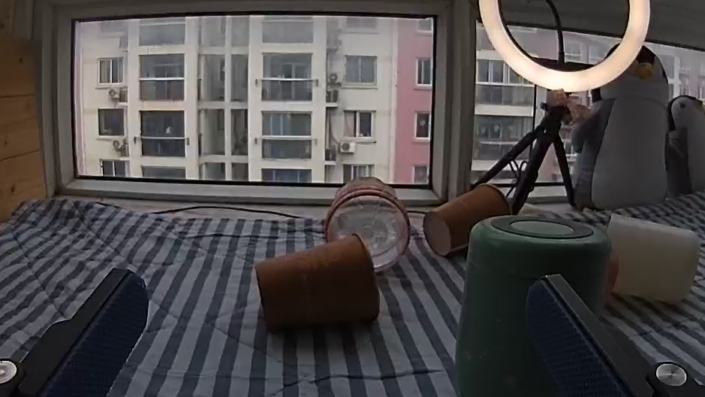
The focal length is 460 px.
From this vantage point, how far off is the brown paper cup located at (325, 283)? Reply in plain English.
Answer: The estimated depth of the brown paper cup located at (325, 283) from the camera is 323 mm.
how long is the brown paper cup located at (325, 283) actually, not in the image
Reply in plain English.
Answer: The length of the brown paper cup located at (325, 283) is about 84 mm.
Quick check: how far is the green cup located at (508, 392) from the brown paper cup located at (325, 283)? Reply in plain English.
Answer: From the green cup located at (508, 392) to the brown paper cup located at (325, 283) it is 161 mm.
